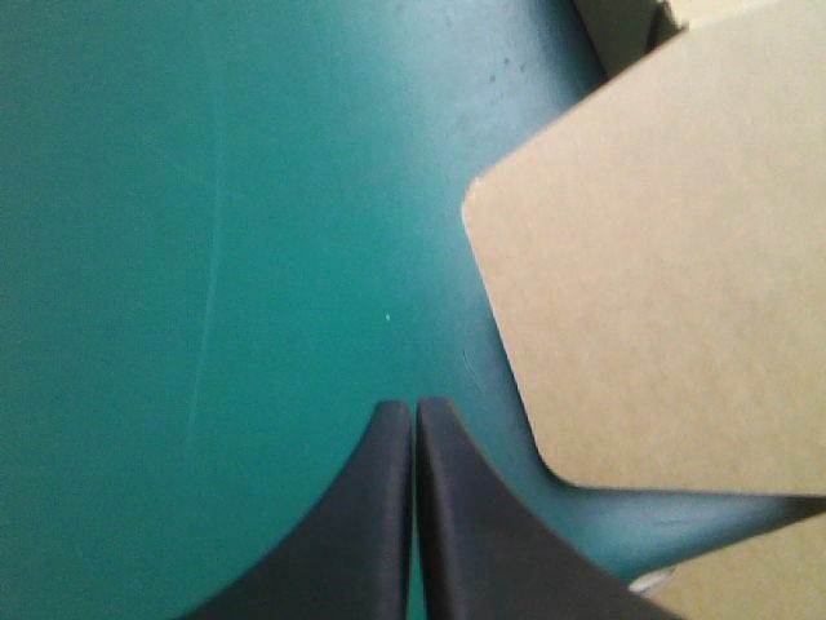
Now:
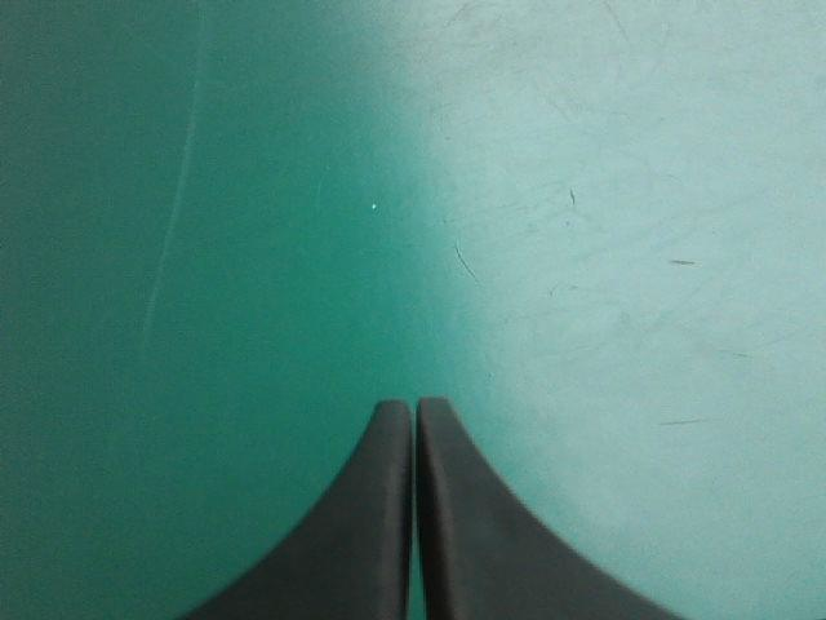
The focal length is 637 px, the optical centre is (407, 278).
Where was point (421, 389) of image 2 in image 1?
hidden
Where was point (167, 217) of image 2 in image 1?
[203, 328]
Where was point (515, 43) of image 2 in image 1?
[505, 146]
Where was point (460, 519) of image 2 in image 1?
on the gripper
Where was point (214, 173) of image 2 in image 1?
[242, 284]
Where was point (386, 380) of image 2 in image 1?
hidden
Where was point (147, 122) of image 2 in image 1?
[177, 235]
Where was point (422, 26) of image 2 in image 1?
[418, 131]
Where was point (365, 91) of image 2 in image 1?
[371, 198]
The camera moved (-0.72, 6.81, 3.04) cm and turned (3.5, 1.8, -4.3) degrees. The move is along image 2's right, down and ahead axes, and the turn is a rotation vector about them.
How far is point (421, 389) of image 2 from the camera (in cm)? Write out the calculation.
Same point in image 1: hidden, so can't triangulate
Estimated depth ≈ 25.2 cm
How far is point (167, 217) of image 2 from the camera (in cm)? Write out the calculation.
Same point in image 1: (203, 328)
Lens distortion: small
Without the rotation = (203, 328) rotated by (-3.5, -1.8, 4.3) degrees = (175, 352)
Disparity in y = 352 - 217 = 135 px
Pixels from centre = 352 - 278 = 74 px
Depth = (focal length · move down - pixels from centre · move ahead) / disparity = (637 · 6.81 - 74 · 3.04) / 135 = (4337.97 - 224.96) / 135 = 4113.01 / 135 = 30.5 cm
